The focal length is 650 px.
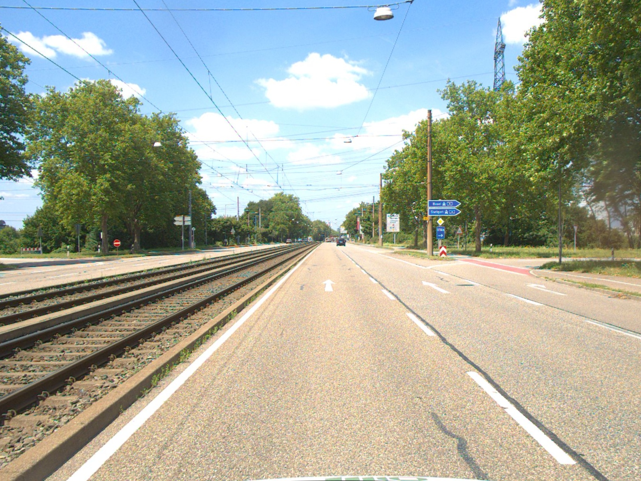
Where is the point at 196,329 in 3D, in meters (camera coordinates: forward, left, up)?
(10.52, 2.00, -1.37)

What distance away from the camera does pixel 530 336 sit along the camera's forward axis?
10303 mm

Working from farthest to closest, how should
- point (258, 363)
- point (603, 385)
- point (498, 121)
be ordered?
point (498, 121), point (258, 363), point (603, 385)

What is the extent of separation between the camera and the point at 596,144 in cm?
2717

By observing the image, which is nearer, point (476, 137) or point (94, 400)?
point (94, 400)

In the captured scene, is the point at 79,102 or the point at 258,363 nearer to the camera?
the point at 258,363

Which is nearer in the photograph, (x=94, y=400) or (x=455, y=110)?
(x=94, y=400)

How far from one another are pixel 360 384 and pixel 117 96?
65.9 m

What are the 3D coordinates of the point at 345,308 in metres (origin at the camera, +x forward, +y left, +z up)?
(14.22, -0.56, -1.41)

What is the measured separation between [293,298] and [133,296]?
4057 millimetres

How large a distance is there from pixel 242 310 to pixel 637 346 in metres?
7.47

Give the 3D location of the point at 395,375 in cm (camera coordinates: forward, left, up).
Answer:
(719, -84, -143)

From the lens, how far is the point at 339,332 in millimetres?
10516

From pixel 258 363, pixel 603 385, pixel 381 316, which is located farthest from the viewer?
pixel 381 316

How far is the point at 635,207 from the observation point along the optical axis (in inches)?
1569

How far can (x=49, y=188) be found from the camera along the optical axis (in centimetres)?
6724

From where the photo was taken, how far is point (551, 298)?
56.3 ft

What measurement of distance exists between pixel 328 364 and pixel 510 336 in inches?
151

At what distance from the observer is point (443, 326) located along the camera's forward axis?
11.4m

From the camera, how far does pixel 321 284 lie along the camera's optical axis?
69.0 feet

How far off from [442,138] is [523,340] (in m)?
45.6

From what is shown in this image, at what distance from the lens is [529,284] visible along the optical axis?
22032 millimetres

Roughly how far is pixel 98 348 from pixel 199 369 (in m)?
2.65
